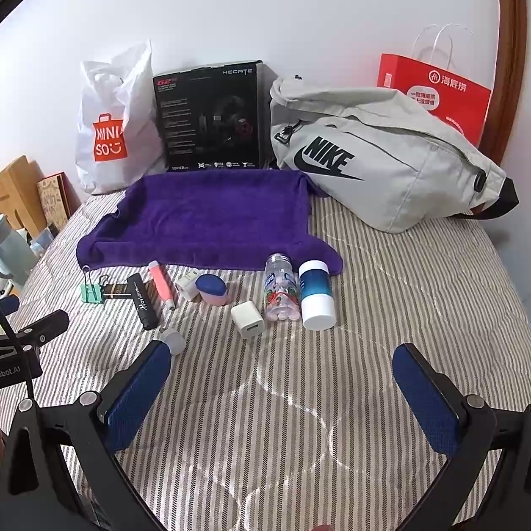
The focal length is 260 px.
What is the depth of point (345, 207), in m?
0.44
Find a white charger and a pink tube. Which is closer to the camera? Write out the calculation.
White charger: pixel (247, 318), depth ≈ 26.3 cm
Pink tube: pixel (161, 284), depth ≈ 31.0 cm
Compare the depths: 26.3 < 31.0
Answer: white charger
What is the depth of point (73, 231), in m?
0.41
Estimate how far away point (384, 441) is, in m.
0.19
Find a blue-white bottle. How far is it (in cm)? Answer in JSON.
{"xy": [316, 296], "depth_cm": 27.3}
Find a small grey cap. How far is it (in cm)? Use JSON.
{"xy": [172, 340], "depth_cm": 24.8}
